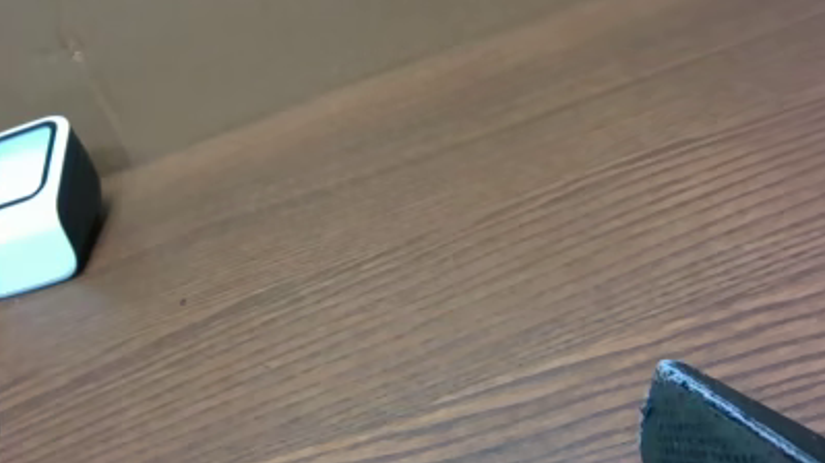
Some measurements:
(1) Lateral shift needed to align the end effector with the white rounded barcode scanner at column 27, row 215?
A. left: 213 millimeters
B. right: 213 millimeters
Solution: A.
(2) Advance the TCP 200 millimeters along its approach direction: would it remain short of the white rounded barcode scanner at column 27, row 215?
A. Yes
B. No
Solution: A.
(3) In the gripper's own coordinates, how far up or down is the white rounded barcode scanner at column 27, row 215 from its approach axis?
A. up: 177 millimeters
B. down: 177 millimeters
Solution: B.
